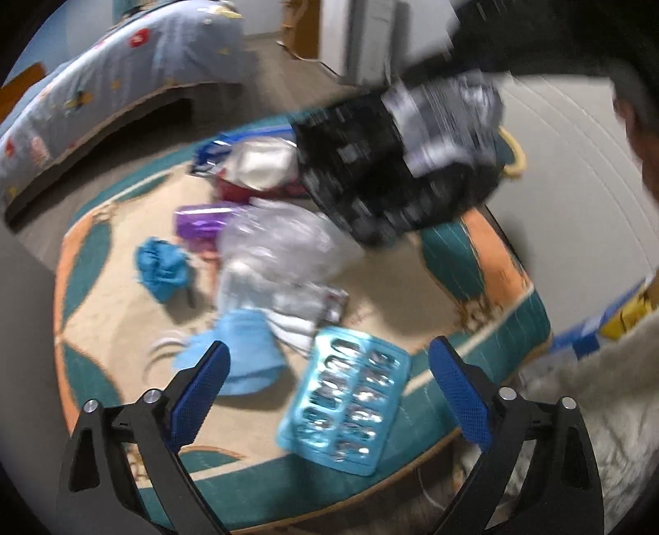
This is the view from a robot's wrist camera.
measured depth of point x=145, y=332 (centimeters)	17.3
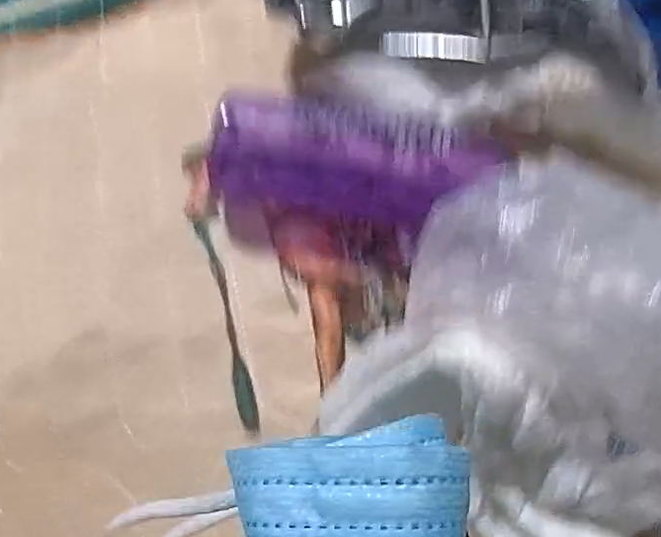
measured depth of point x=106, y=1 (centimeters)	22.4
